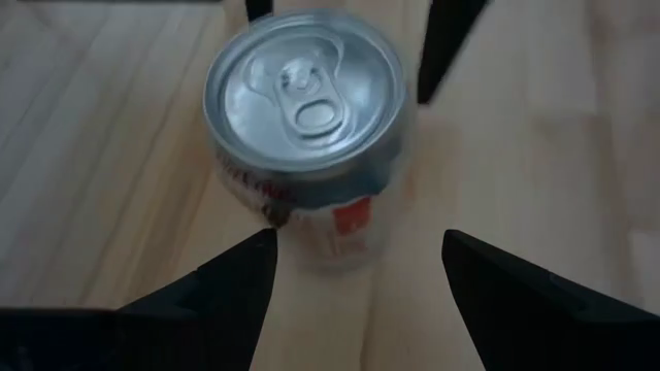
estimated depth of the can near x=304, y=124: 9.4 cm
the can near x=304, y=124 vertical misalignment, end effector frame: 4.0 cm up
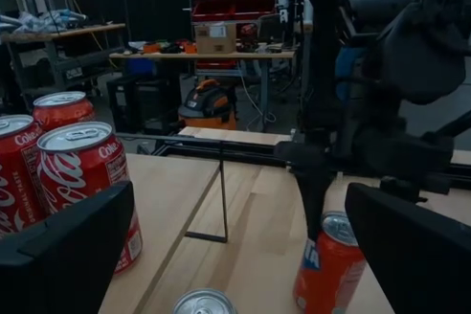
estimated depth of the Fanta can near x=326, y=271: 33.9 cm
the Fanta can near x=326, y=271 vertical misalignment, end effector frame: 19.2 cm down
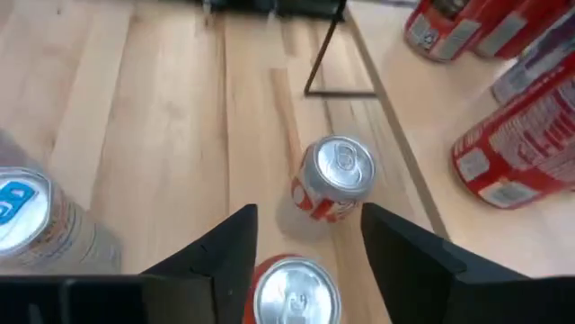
estimated depth of the red can near x=295, y=290: 17.5 cm
the red can near x=295, y=290 vertical misalignment, end effector frame: 7.7 cm down
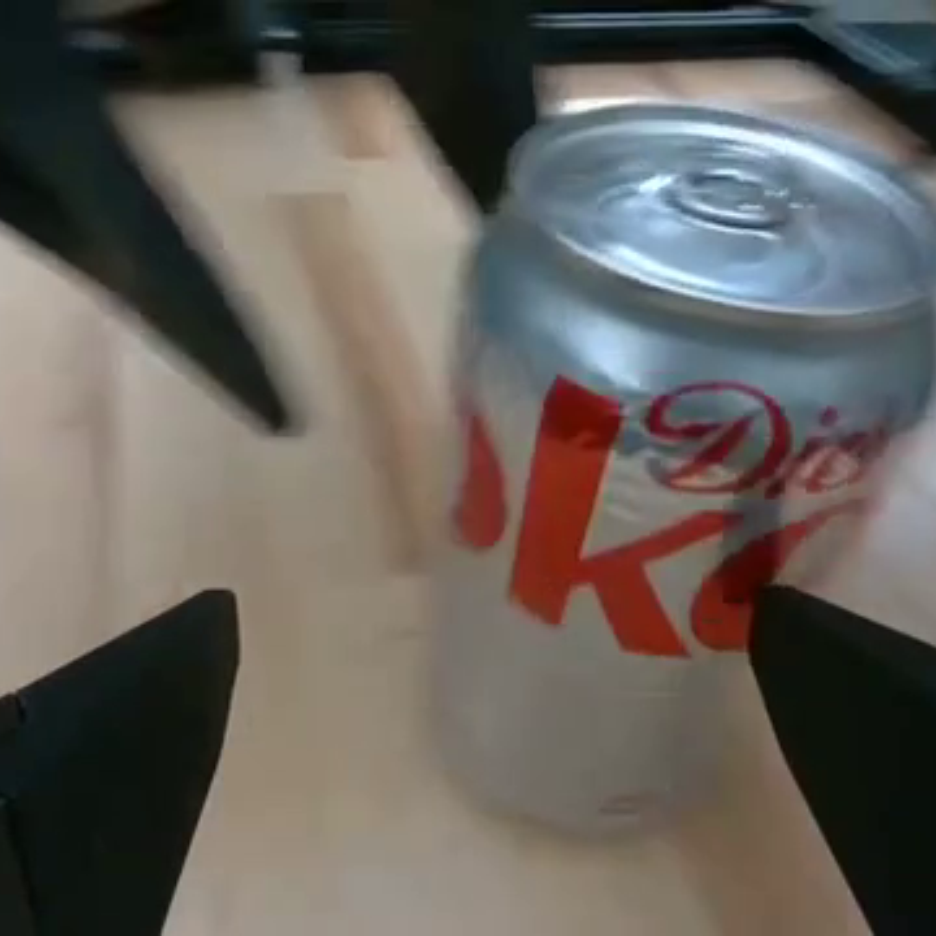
estimated depth of the can near x=679, y=445: 9.3 cm
the can near x=679, y=445 vertical misalignment, end effector frame: 2.6 cm up
